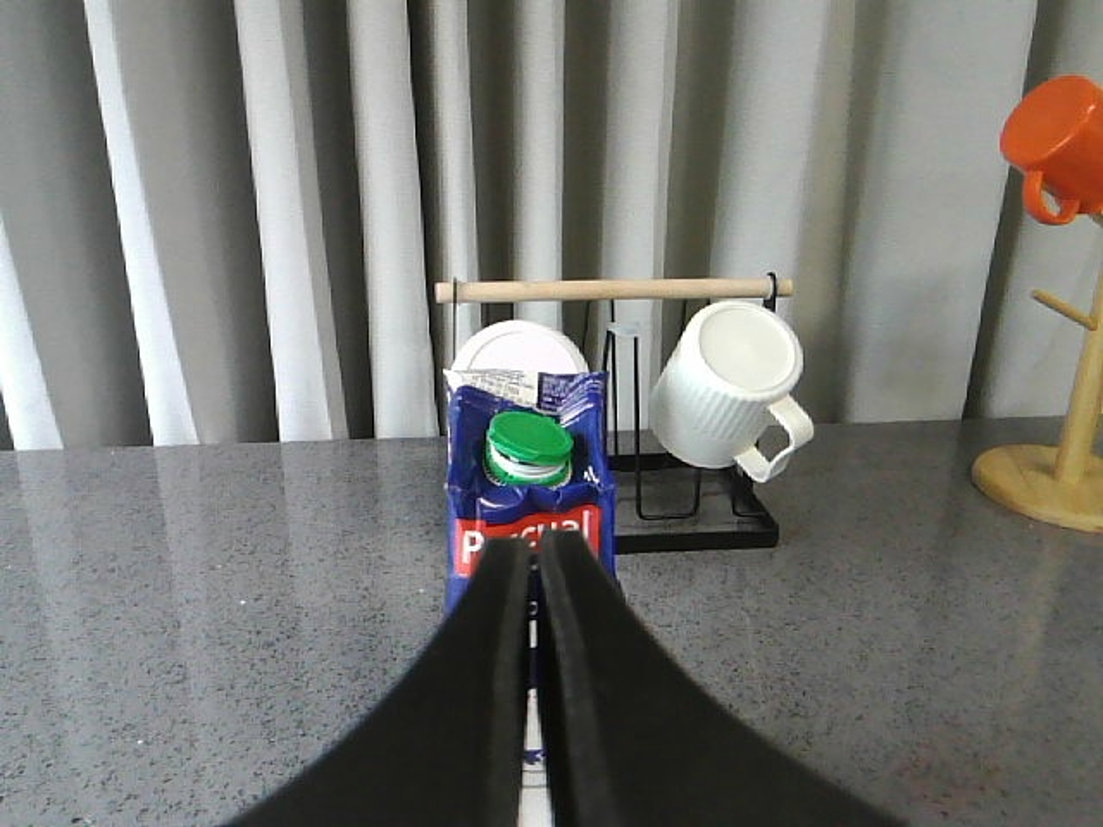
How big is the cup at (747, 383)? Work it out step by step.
Real size ≈ 11.6 cm
Edge pixels: (702, 467), (782, 320)
Apparent size = √((782 − 702)² + (467 − 320)²) = 167 px
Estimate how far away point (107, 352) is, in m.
0.74
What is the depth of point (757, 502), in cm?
62.6
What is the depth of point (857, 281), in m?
0.79
